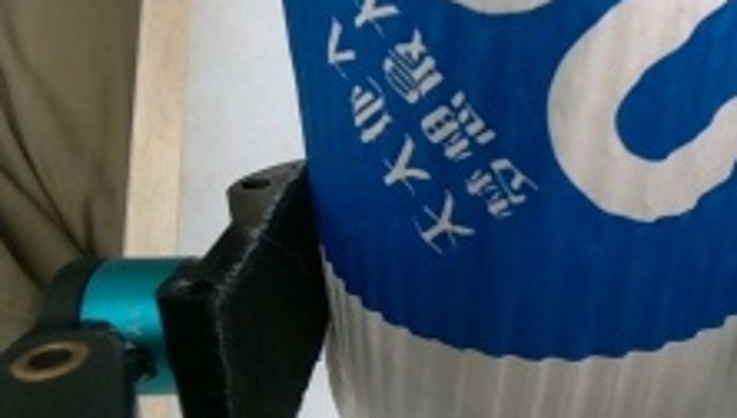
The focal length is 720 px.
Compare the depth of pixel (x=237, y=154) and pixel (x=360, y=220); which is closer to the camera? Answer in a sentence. In the comparison between pixel (x=237, y=154) and pixel (x=360, y=220), the closer to the camera is pixel (x=360, y=220).
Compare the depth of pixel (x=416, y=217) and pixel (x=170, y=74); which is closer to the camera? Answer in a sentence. In the comparison between pixel (x=416, y=217) and pixel (x=170, y=74), the closer to the camera is pixel (x=416, y=217).
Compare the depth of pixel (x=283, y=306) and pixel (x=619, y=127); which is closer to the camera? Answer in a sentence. In the comparison between pixel (x=283, y=306) and pixel (x=619, y=127), the closer to the camera is pixel (x=619, y=127).
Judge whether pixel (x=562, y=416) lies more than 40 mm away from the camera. Yes
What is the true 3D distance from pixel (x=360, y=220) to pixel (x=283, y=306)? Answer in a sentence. Measured point to point, pixel (x=360, y=220) and pixel (x=283, y=306) are 18 mm apart.
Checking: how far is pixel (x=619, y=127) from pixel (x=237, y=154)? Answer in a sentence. The distance from pixel (x=619, y=127) to pixel (x=237, y=154) is 153 mm.
